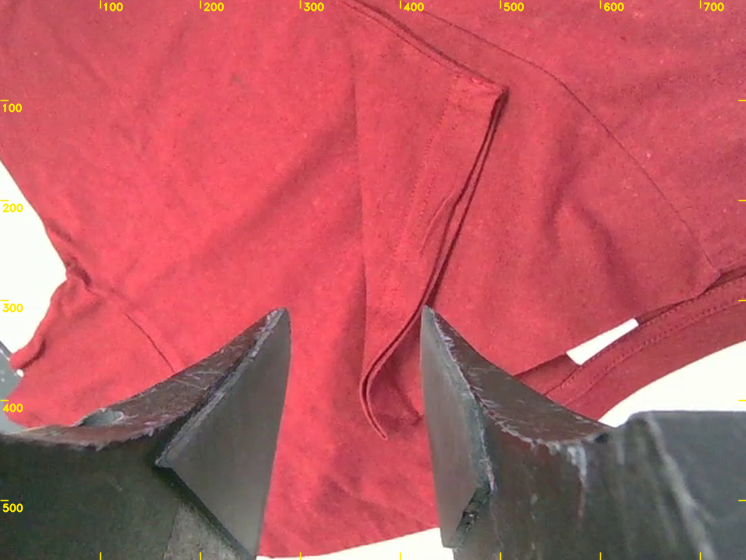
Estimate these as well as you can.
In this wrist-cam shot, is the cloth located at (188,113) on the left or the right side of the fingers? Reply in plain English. To reach the cloth located at (188,113), the hand has to go left.
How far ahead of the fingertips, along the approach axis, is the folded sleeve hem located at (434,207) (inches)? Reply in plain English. The gripper's remaining advance to be level with the folded sleeve hem located at (434,207) is 3.9in.
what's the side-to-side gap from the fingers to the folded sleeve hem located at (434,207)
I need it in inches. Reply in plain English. The lateral move that lines the hand up with the folded sleeve hem located at (434,207) is 1.4in right.
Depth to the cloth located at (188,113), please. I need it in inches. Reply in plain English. In camera coordinates, the cloth located at (188,113) has a depth of 12.1in.
